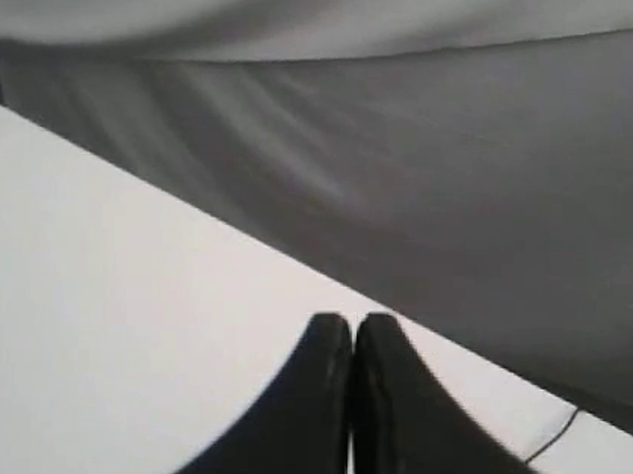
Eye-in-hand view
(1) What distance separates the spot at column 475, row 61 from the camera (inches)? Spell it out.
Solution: forty-one inches
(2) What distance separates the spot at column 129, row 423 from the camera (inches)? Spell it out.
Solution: twenty-three inches
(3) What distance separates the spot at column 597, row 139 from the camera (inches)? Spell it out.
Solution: forty inches
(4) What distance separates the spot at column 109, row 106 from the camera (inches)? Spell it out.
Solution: sixty-one inches
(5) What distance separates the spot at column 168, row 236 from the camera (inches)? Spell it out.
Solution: twenty-eight inches
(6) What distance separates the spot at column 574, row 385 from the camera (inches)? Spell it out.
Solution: fifty inches
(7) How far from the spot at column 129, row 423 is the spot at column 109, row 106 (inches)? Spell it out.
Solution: forty-three inches
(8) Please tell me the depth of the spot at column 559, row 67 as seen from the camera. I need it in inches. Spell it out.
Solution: thirty-eight inches
